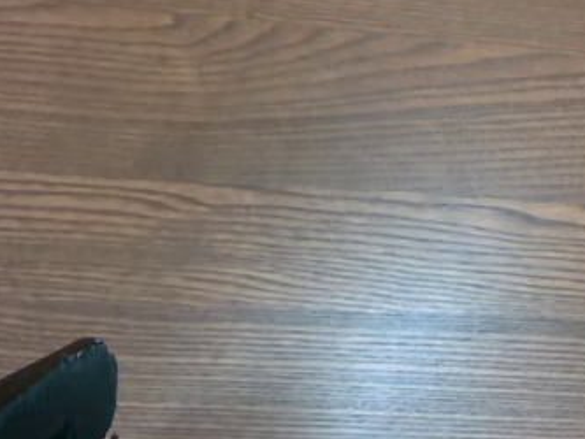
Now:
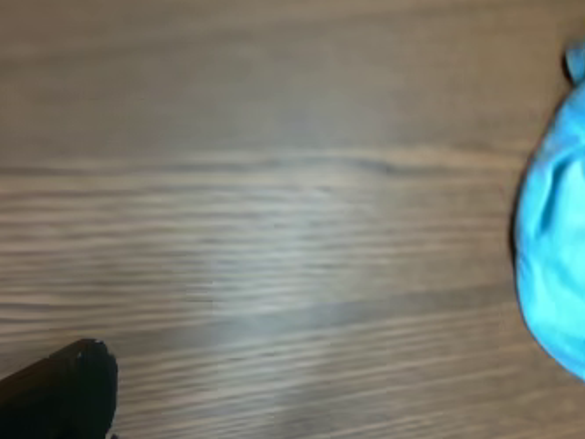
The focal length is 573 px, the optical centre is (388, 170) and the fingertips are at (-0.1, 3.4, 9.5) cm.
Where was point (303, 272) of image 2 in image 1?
[458, 288]
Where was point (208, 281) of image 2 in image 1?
[388, 283]
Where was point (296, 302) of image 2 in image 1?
[450, 309]
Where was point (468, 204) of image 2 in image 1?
out of view
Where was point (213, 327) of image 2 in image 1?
[387, 316]
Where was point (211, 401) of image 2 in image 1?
[383, 371]
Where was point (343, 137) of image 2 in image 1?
[493, 190]
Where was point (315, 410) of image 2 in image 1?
[461, 394]
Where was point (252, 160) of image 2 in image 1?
[424, 201]
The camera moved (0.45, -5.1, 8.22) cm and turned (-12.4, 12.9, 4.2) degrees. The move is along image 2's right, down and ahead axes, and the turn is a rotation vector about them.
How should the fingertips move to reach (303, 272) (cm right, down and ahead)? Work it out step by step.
Match in image 1: (458, 288)
Lens distortion: small
Corrected for the turn = (458, 288) rotated by (12.4, -12.9, -4.2) degrees = (332, 161)
Parallax in y = 161 - 272 = -111 px
Pixels from centre = 161 - 170 = -9 px
Depth = (focal length * move down - pixels from centre * move ahead) / parallax = (573 * (-5.1) - (-9) * 8.22) / (-111) = (-2922.3 - (-73.98)) / (-111) = -2848.32 / (-111) = 25.7 cm
Right of the camera = (x - centre x) * depth / focal length = (303 - 388) * 25.7 / 573 = -3.8 cm
Down from the camera = (y - centre y) * depth / focal length = (272 - 170) * 25.7 / 573 = 4.6 cm
From the fingertips = (right, down, depth) - fingertips = (-3.8, 4.6, 25.7) - (-0.1, 3.4, 9.5) = (-3.7, 1.2, 16.2) cm
Would the fingertips close on that exact spot? no
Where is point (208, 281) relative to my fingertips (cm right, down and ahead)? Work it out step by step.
Match in image 1: (388, 283)
Lens distortion: small
Corrected for the turn = (388, 283) rotated by (12.4, -12.9, -4.2) degrees = (261, 163)
Parallax in y = 163 - 281 = -118 px
Pixels from centre = 163 - 170 = -7 px
Depth = (focal length * move down - pixels from centre * move ahead) / parallax = (573 * (-5.1) - (-7) * 8.22) / (-118) = (-2922.3 - (-57.54)) / (-118) = -2864.76 / (-118) = 24.3 cm
Right of the camera = (x - centre x) * depth / focal length = (208 - 388) * 24.3 / 573 = -7.6 cm
Down from the camera = (y - centre y) * depth / focal length = (281 - 170) * 24.3 / 573 = 4.7 cm
From the fingertips = (right, down, depth) - fingertips = (-7.6, 4.7, 24.3) - (-0.1, 3.4, 9.5) = (-7.5, 1.3, 14.8) cm
Would the fingertips close on that exact spot? no
